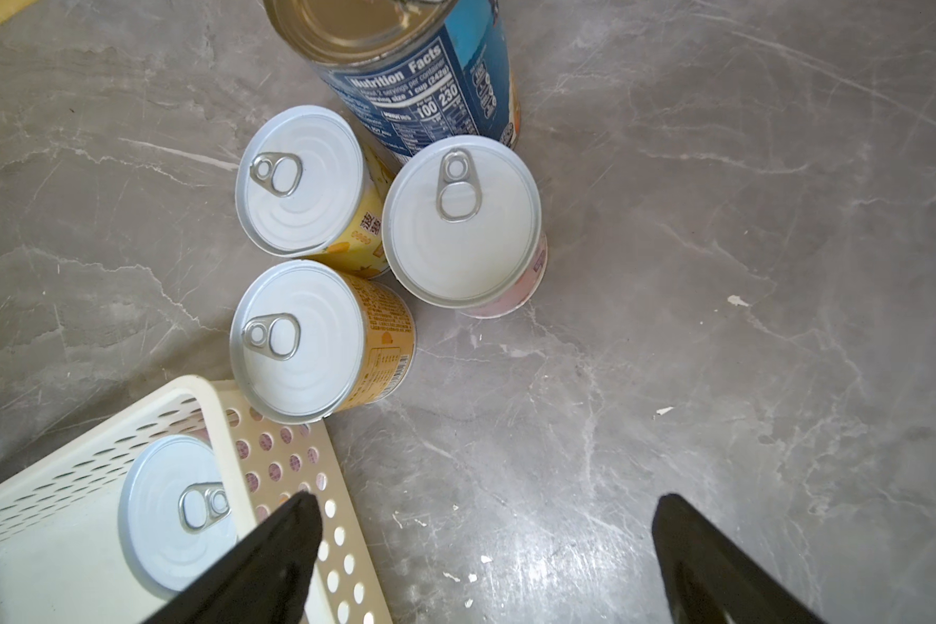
Operator: Relative to the gripper, where exactly is the taller can at pixel (418, 62): left/right, above/below, ahead/behind? [inches]
Robot: 0.9 to the left; 4.1 up; 3.5 forward
